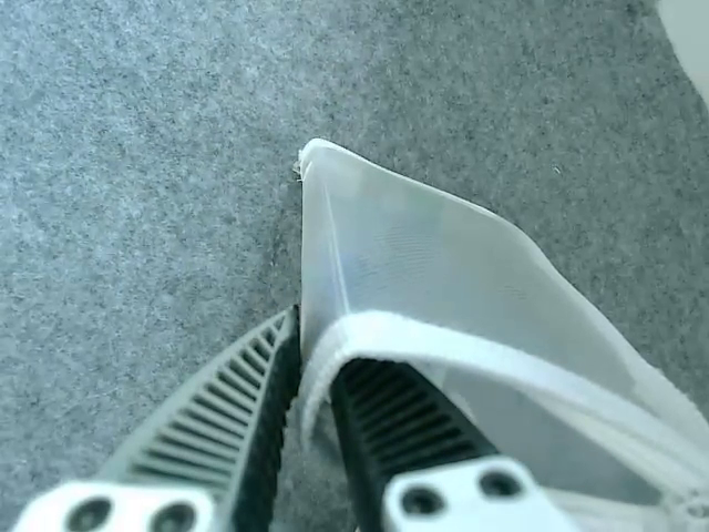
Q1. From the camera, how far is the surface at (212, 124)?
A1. Approximately 0.255 m.

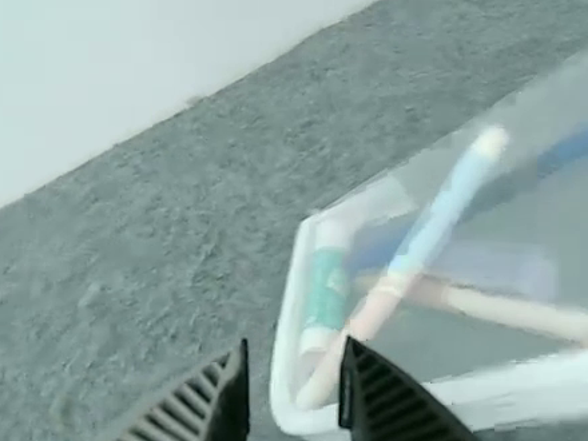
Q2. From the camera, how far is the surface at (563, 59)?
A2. Approximately 0.372 m.

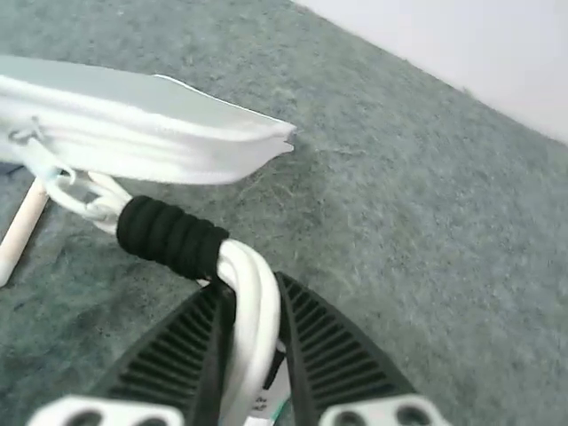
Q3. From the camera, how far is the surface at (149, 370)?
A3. Approximately 0.086 m.

